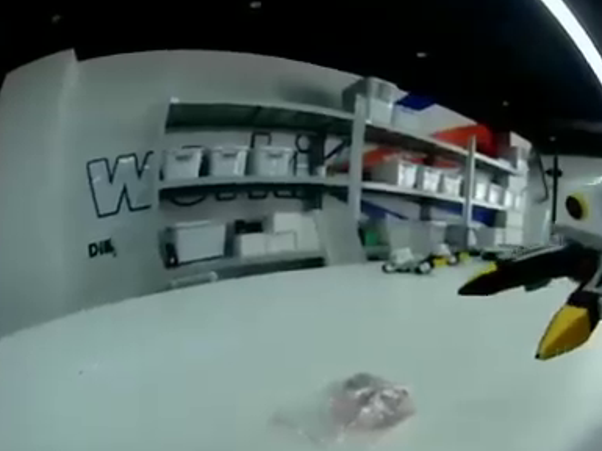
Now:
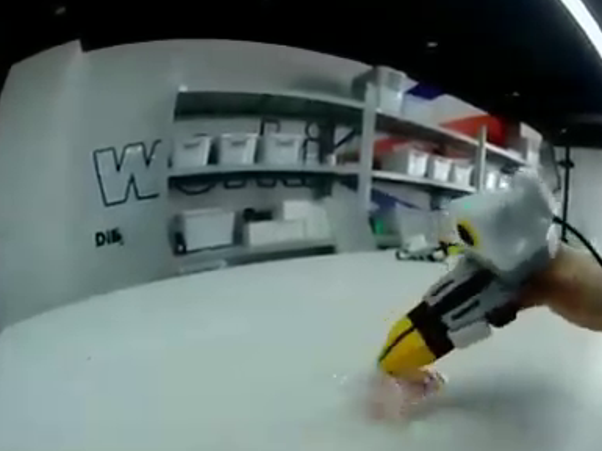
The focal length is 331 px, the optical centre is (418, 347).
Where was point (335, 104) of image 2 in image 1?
[325, 115]
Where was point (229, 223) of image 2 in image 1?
[220, 234]
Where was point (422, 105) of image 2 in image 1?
[412, 116]
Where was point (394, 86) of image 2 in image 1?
[384, 97]
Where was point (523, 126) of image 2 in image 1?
[512, 135]
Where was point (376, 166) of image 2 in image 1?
[365, 178]
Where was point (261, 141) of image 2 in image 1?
[252, 153]
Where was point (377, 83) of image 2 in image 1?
[367, 94]
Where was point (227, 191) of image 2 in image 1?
[218, 203]
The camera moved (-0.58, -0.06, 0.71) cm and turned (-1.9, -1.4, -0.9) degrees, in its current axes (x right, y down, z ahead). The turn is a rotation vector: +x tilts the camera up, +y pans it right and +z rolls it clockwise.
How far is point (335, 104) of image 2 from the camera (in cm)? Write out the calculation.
Match in image 1: (325, 115)
Lens distortion: too large to triangulate
Estimated depth ~ 196.4 cm
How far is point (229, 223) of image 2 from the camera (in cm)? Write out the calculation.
Match in image 1: (220, 234)
Lens distortion: too large to triangulate
Estimated depth ~ 206.5 cm
